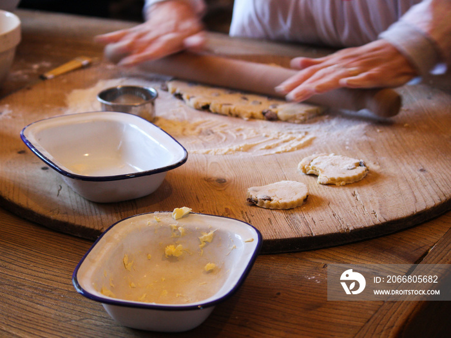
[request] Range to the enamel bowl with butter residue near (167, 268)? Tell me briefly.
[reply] About 0.613 metres.
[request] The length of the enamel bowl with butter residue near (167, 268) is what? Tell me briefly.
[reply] Roughly 0.170 metres.
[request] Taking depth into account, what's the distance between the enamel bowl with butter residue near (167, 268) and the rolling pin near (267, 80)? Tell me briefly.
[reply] roughly 0.380 metres
